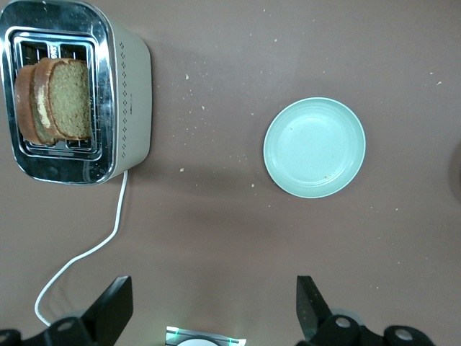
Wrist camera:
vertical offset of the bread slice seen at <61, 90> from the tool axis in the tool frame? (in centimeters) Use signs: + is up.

15.4

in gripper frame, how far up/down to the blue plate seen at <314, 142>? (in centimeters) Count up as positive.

9.5

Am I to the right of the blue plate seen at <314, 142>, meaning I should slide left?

nope

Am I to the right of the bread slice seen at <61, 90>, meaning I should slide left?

yep

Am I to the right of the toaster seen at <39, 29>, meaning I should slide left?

yep

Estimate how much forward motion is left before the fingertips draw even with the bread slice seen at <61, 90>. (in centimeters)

20.0

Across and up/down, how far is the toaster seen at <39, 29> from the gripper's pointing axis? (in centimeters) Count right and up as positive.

-23.9, 23.4

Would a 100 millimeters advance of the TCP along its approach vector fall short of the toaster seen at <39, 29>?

yep

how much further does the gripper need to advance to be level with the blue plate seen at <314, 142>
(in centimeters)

40.2

